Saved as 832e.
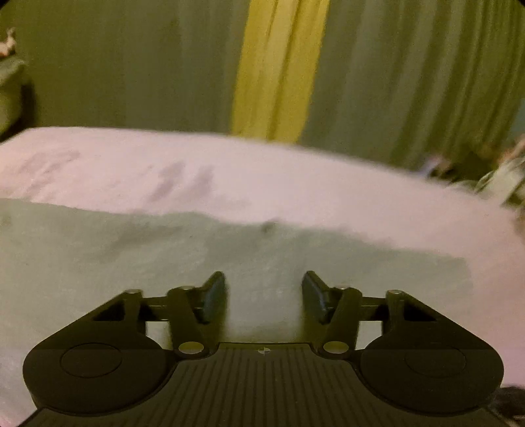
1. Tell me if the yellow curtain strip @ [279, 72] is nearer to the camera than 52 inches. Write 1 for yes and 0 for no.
1
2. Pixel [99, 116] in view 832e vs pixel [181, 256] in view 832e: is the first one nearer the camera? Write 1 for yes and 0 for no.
0
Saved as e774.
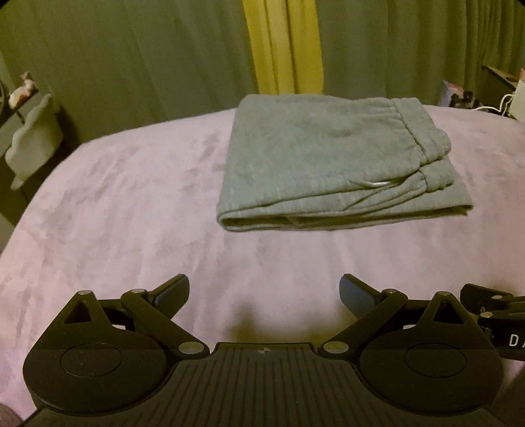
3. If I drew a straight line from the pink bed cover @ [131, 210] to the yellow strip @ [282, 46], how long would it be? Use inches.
39.9 inches
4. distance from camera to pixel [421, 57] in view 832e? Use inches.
31.2 inches
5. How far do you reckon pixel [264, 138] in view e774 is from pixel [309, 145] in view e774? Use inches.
2.7 inches
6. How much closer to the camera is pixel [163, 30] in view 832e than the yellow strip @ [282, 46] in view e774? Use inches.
6.1 inches
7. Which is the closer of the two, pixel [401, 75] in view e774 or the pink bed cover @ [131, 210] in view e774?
the pink bed cover @ [131, 210] in view e774
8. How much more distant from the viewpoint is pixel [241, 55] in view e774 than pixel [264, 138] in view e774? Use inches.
25.5 inches
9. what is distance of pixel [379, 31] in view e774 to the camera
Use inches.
31.7 inches
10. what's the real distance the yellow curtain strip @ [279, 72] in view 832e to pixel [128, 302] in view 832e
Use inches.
42.8 inches
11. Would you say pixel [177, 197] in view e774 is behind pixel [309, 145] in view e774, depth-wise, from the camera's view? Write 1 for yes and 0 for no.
1
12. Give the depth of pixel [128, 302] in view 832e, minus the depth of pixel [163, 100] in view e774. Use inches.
-43.4 inches
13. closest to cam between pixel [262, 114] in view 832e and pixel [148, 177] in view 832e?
pixel [148, 177] in view 832e
